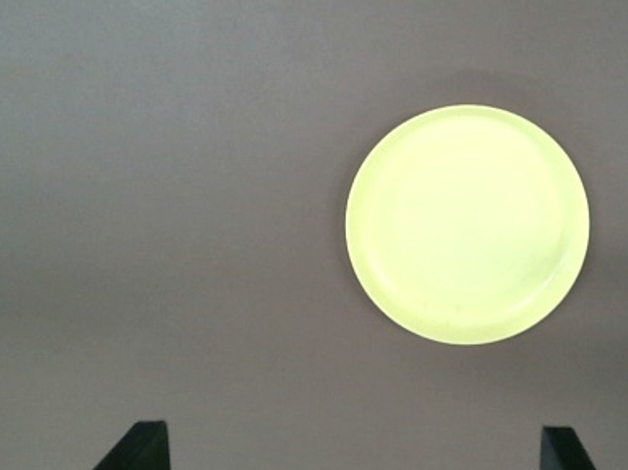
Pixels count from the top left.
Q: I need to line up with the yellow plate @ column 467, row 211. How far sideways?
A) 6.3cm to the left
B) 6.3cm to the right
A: B
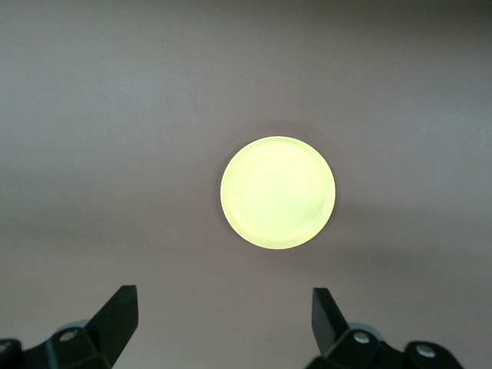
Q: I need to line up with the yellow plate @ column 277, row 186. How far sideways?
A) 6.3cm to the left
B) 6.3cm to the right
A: B
